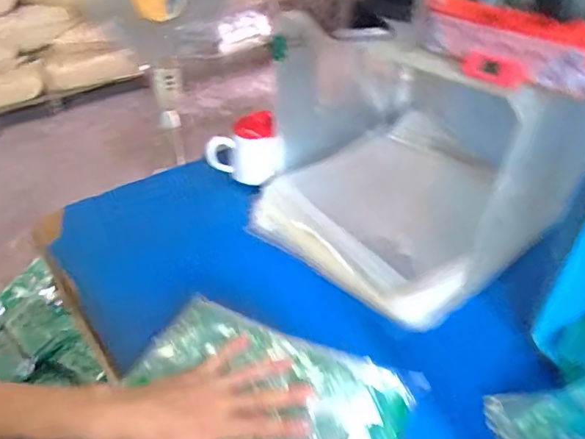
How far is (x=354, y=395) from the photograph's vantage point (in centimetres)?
45.4

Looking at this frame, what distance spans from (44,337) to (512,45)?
1.398m

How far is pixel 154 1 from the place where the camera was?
1244 millimetres

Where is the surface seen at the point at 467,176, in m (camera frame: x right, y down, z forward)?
(0.284, -0.068, 0.782)

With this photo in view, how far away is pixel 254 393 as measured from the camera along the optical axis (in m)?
0.444

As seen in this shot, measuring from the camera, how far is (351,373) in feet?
1.555

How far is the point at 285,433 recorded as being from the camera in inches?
16.73

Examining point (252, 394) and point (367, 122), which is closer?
point (252, 394)

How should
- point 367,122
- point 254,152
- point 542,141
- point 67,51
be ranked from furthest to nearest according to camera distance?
point 67,51
point 367,122
point 254,152
point 542,141

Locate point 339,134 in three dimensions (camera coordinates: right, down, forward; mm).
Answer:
(80, -141, 825)

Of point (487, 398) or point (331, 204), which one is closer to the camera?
point (487, 398)

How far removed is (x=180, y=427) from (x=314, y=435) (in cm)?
12.1

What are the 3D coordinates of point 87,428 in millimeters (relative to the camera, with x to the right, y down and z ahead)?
(-173, 177, 390)

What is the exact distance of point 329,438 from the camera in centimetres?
42.4

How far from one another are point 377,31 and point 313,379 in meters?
0.386

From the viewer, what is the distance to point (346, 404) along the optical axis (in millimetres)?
446

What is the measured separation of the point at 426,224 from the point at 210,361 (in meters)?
0.472

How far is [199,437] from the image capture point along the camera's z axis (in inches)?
16.19

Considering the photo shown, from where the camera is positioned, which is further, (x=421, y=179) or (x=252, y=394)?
(x=421, y=179)

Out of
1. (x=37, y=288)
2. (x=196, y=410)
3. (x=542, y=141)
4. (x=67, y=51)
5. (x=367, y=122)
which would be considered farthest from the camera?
(x=67, y=51)

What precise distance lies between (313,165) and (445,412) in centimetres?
44.8

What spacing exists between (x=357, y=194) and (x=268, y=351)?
402 millimetres

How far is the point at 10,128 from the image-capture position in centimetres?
241.1
